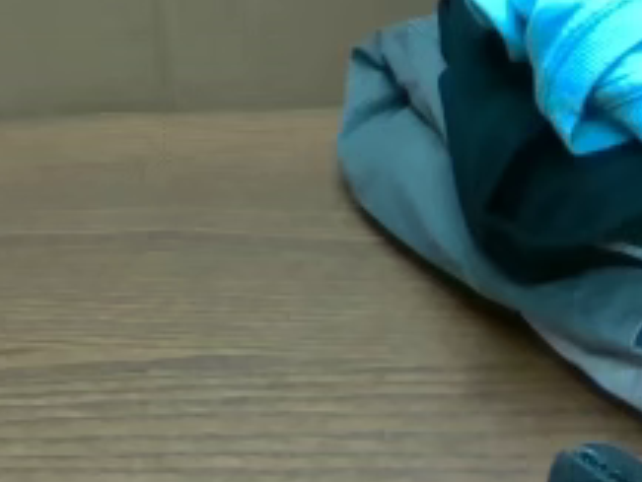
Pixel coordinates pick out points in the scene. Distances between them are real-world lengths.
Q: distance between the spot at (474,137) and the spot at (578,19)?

About 0.061 m.

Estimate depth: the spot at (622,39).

That's 0.347 m.

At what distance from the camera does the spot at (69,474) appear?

0.356 m, roughly.

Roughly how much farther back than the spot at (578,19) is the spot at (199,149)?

Depth difference is 0.236 m.

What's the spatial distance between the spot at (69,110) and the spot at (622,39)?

0.405 m

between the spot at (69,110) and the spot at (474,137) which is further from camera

The spot at (69,110) lies farther out.

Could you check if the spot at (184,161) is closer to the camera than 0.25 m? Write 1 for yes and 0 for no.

0

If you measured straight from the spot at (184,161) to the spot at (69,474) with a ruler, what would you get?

The distance is about 0.262 m.

